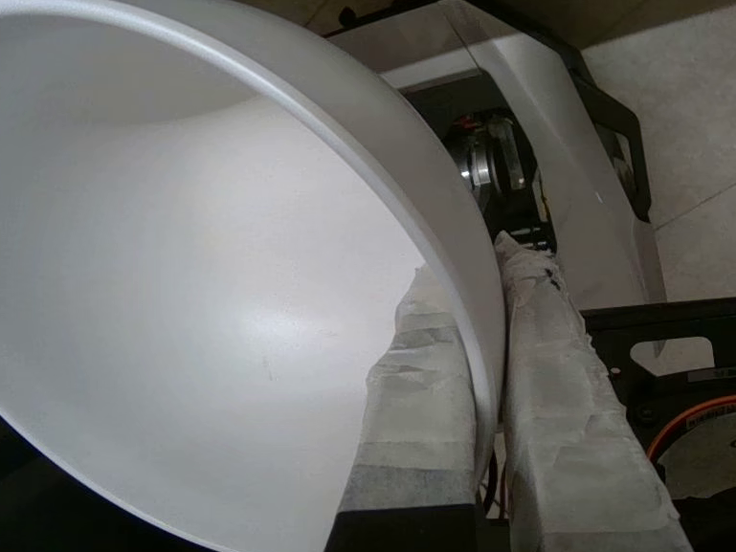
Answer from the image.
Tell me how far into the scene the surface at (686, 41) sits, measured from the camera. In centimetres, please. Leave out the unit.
88.6
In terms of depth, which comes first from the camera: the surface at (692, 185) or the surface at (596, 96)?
surface at (596, 96)
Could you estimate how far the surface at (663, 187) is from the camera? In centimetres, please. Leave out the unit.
101.8
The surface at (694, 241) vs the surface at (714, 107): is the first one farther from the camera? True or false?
True
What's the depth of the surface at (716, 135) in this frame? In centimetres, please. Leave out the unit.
94.2
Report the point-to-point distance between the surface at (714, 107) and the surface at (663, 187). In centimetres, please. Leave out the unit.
15.3
